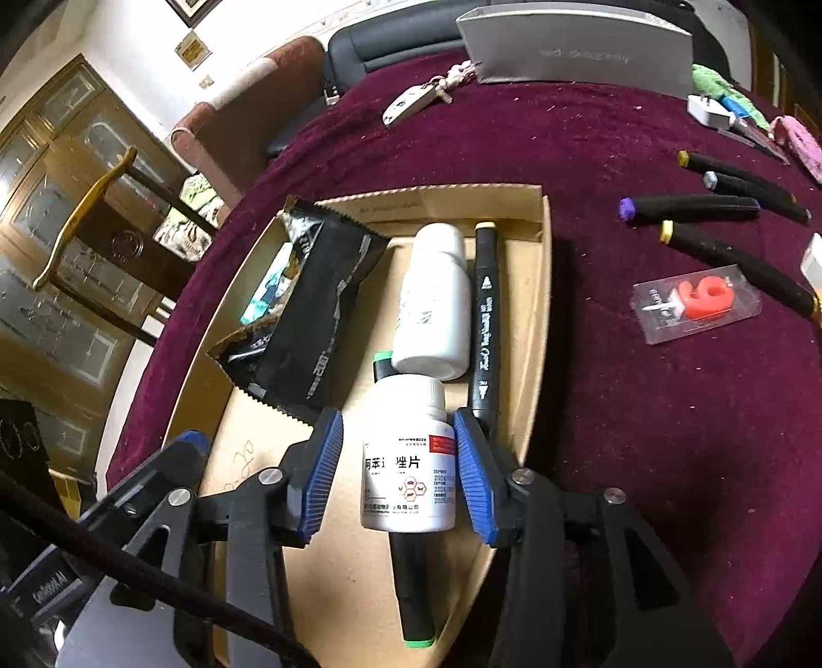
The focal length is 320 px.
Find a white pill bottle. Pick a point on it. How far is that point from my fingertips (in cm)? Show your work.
Where the fingertips would meet: at (397, 425), depth ~ 12.9 cm
White pill bottle: at (408, 457), depth ~ 9.9 cm
Forward = object depth - fingertip depth = 9.9 - 12.9 = -3.0 cm
Right of the fingertips ~ 0.3 cm
Down from the fingertips ~ 0.3 cm
Distance = sqrt(forward**2 + right**2 + down**2) = sqrt((-3.0)**2 + 0.3**2 + 0.3**2) = 3.0 cm
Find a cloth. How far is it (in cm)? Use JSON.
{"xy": [616, 411], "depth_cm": 11.3}
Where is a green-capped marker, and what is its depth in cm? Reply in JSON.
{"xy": [416, 590], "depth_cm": 9.8}
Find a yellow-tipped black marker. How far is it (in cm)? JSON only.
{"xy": [486, 319], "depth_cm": 13.8}
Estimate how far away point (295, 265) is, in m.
0.175
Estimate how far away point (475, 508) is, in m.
0.078
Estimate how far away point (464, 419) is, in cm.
10.8
